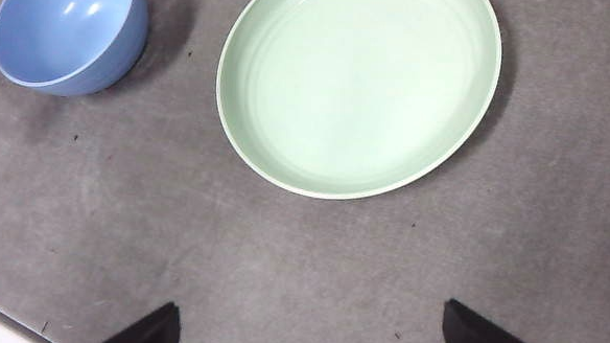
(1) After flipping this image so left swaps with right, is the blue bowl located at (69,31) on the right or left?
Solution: Right
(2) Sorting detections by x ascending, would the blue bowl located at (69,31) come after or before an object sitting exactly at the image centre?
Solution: Before
